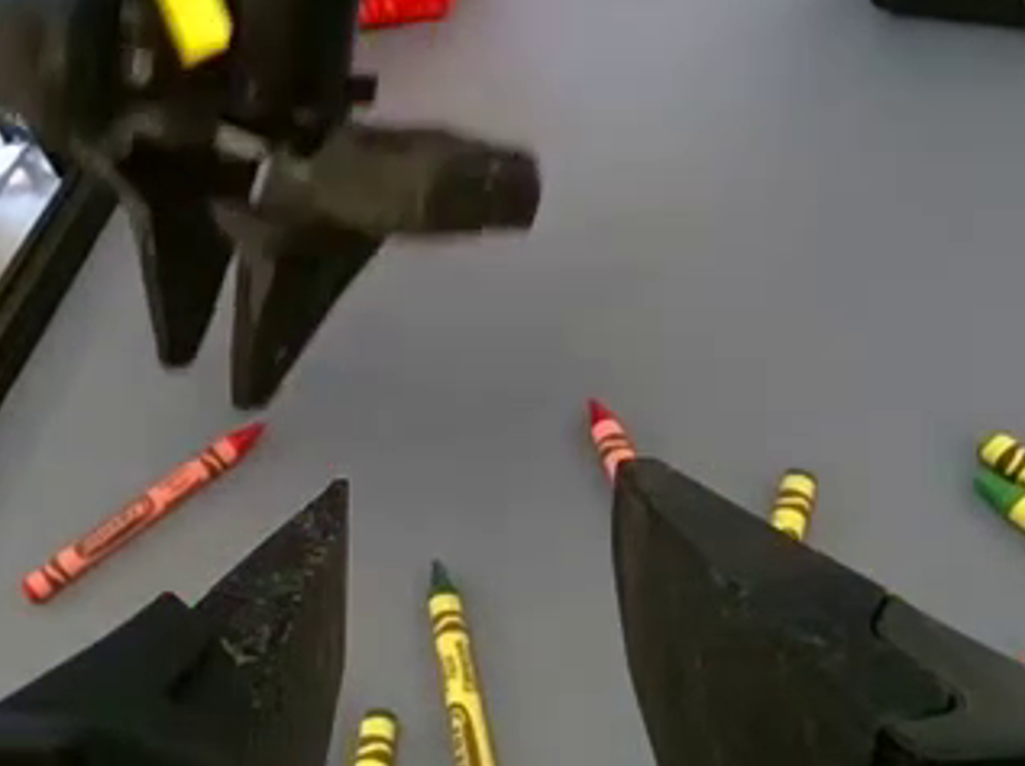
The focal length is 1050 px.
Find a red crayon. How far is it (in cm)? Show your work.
Location: (205, 467)
Edges: (26, 595), (263, 426)
Size in the image = √((263 - 26)² + (595 - 426)²) = 291 px
True size ≈ 9.2 cm
Depth = focal length × true size / size in the image = 1050 × 9.2 / 291 = 33.2 cm
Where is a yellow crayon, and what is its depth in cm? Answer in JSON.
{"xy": [376, 725], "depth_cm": 26.7}
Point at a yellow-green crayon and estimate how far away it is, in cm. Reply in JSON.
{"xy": [1016, 463], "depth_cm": 26.6}
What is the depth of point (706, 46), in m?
0.439
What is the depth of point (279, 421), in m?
0.358
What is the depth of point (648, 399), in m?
0.321
